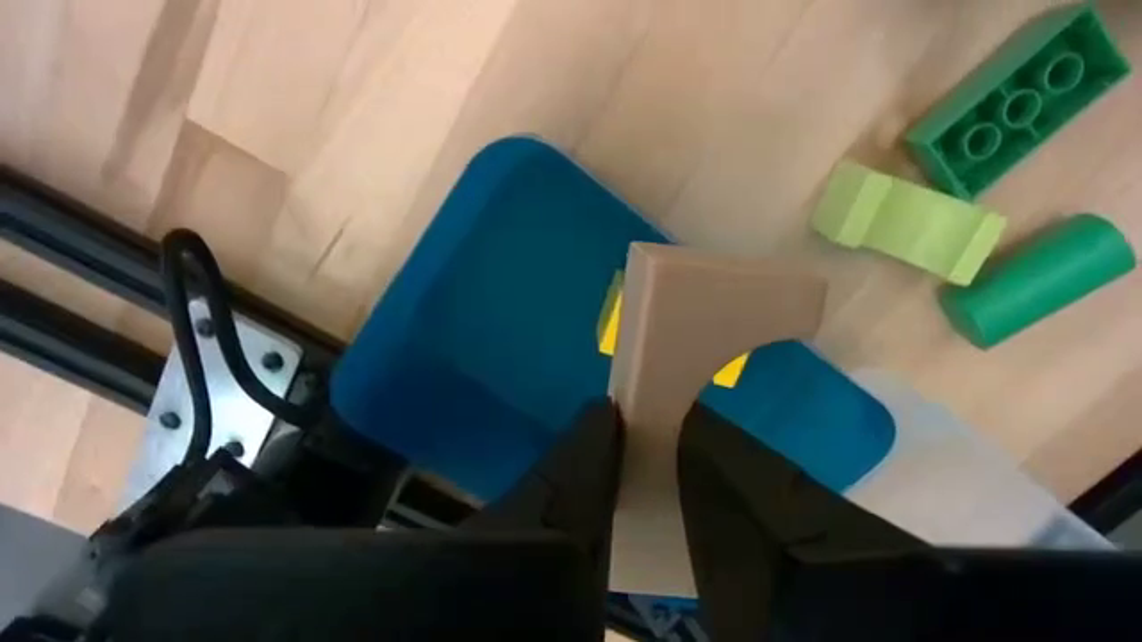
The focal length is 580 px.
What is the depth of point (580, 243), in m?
0.253
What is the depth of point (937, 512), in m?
0.314
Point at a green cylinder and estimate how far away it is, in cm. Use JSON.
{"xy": [1076, 257], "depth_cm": 22.8}
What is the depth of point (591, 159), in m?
0.239
